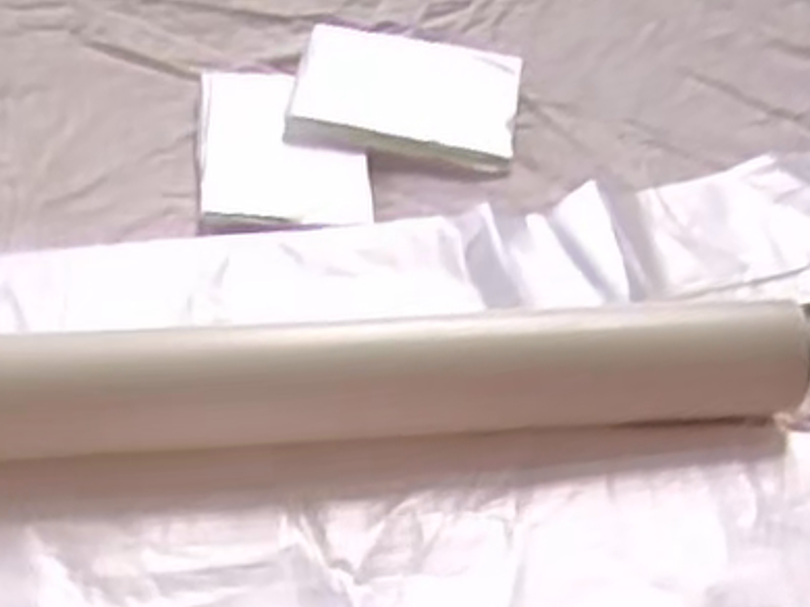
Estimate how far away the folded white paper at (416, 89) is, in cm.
53.4
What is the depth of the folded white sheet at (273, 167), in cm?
51.2
